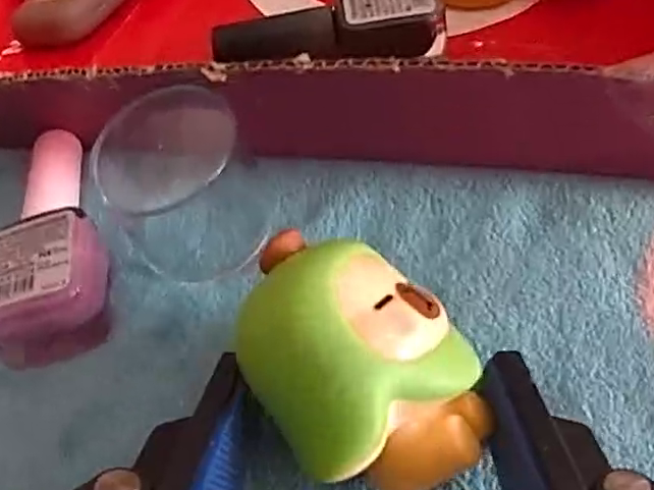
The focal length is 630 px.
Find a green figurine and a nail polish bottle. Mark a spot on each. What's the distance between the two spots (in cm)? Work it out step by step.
Green figurine: at (358, 365), depth ~ 9.1 cm
Nail polish bottle: at (41, 273), depth ~ 13.6 cm
Gap across the image ~ 7.8 cm
Depth gap = 13.6 - 9.1 = 4.5 cm
Straight-line distance = sqrt(gap across the image**2 + depth gap**2) = sqrt(7.8**2 + 4.5**2) = 9.0 cm
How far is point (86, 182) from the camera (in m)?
0.184
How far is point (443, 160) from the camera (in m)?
0.170
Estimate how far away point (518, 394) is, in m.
0.096
